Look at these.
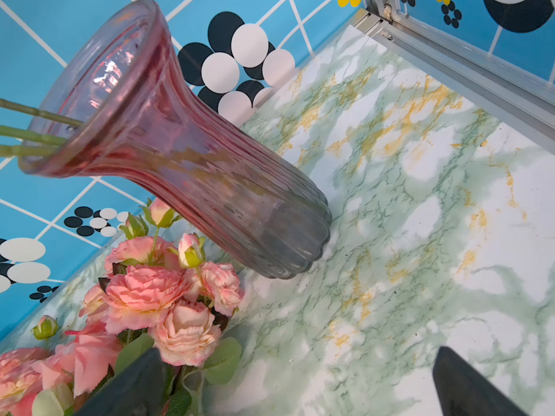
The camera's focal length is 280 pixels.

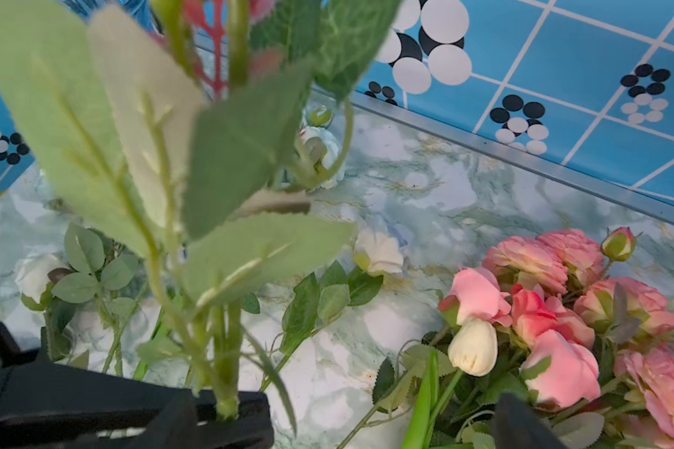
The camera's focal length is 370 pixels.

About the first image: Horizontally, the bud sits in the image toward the left.
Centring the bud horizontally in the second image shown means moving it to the left.
